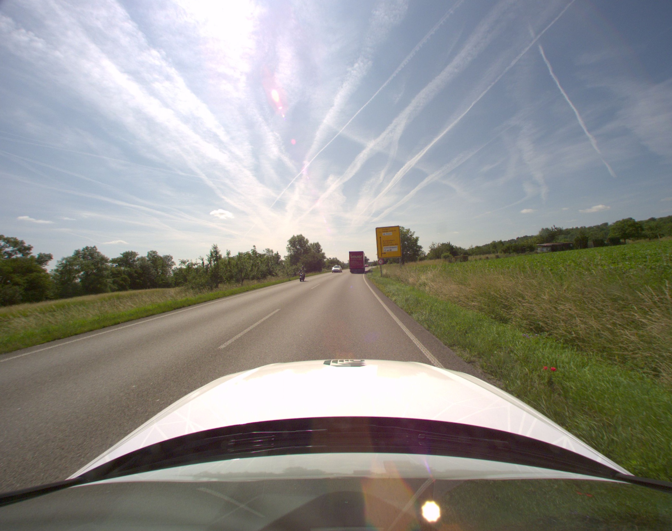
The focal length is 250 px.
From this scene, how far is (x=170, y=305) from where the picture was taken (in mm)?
9803

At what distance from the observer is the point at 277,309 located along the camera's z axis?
8834mm

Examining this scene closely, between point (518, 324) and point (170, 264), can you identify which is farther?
point (170, 264)

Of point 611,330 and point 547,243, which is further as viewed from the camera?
point 547,243

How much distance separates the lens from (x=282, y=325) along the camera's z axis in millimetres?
6503

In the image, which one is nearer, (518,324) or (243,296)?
(518,324)

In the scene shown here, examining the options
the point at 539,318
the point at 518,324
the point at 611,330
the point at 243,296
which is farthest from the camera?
the point at 243,296

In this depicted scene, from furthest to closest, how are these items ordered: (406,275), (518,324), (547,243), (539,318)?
(547,243), (406,275), (518,324), (539,318)

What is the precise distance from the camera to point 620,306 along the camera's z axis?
4646 millimetres

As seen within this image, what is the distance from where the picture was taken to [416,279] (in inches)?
649

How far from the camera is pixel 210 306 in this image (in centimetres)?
1011

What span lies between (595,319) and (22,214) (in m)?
8.20

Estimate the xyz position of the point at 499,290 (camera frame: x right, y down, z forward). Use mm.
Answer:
(4403, 707, 6949)

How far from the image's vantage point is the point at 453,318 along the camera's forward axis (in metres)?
5.98

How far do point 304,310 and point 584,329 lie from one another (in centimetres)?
693

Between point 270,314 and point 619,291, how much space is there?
27.1ft

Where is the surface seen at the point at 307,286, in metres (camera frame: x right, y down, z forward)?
(-2.44, 1.66, 18.39)

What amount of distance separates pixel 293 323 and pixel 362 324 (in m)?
1.81

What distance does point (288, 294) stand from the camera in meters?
13.5

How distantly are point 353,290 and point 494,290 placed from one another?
9.08 metres

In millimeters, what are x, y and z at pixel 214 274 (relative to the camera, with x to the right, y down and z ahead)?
(-11692, 947, 23294)

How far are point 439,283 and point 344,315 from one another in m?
5.71

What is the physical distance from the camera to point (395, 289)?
1320cm
